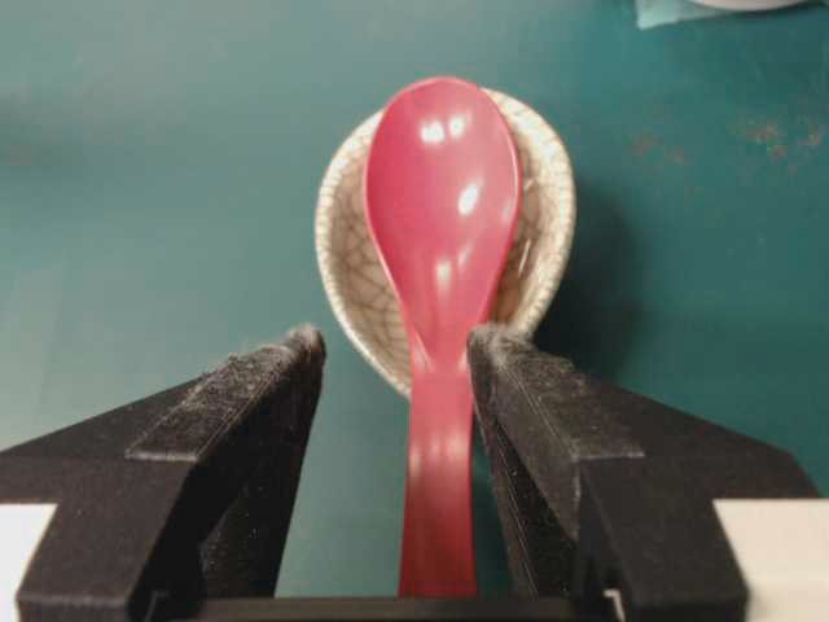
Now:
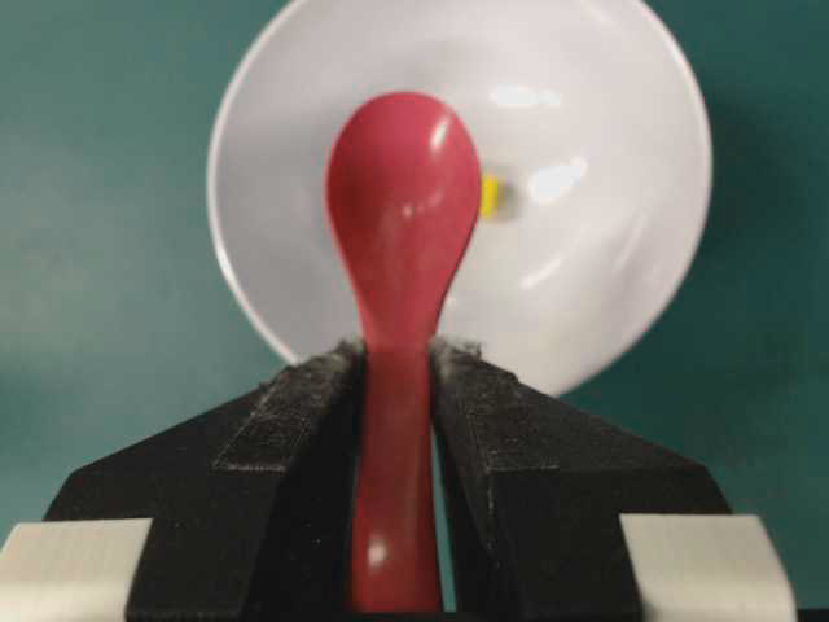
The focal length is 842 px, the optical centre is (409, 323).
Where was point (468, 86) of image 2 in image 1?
out of view
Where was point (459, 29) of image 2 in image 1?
out of view
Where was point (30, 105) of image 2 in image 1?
out of view
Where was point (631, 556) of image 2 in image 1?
on the gripper
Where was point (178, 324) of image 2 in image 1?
[387, 55]
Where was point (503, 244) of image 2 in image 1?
out of view
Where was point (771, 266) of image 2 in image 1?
out of view
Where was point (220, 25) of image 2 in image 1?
out of view
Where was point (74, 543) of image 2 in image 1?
out of view
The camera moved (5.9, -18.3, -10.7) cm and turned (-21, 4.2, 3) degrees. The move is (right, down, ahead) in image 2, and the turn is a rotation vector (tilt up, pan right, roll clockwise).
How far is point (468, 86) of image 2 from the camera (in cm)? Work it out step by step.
Same point in image 1: out of view, so can't triangulate
Depth ≈ 31.0 cm
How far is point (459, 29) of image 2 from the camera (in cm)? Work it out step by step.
Same point in image 1: out of view, so can't triangulate
Depth ≈ 30.0 cm
